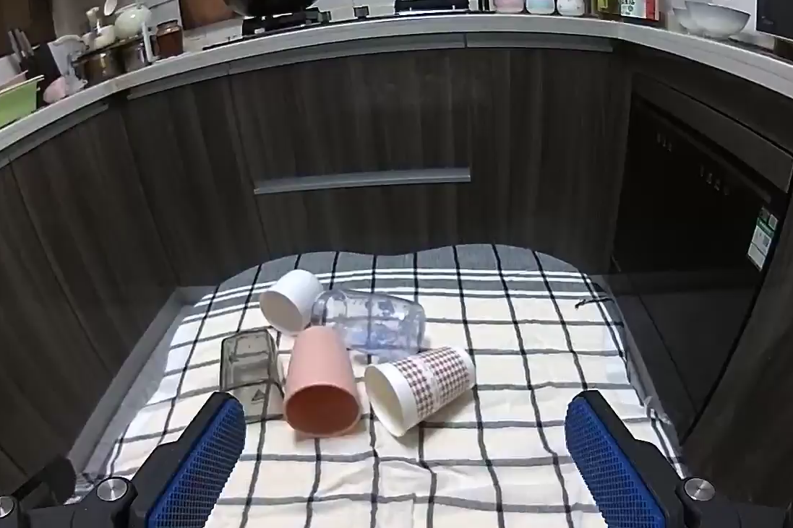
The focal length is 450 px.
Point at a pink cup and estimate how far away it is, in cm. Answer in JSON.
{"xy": [324, 406], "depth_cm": 42.6}
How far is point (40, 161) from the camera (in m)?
0.754
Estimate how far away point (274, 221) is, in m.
1.222
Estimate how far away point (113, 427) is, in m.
0.990
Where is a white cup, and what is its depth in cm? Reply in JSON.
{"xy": [288, 305], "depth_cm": 52.3}
